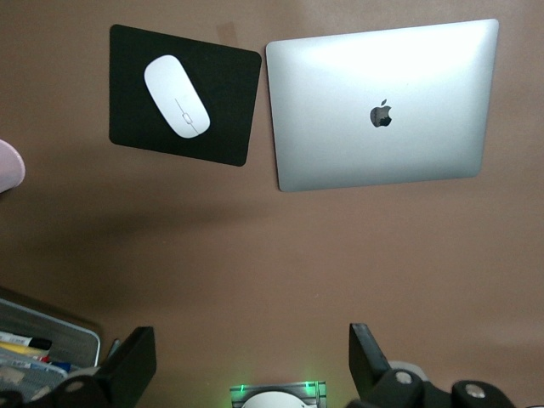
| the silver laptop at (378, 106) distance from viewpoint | 45.6cm |
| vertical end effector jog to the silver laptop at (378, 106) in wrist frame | Up 17.6cm |
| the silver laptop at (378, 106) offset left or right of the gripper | Right 15.4cm |
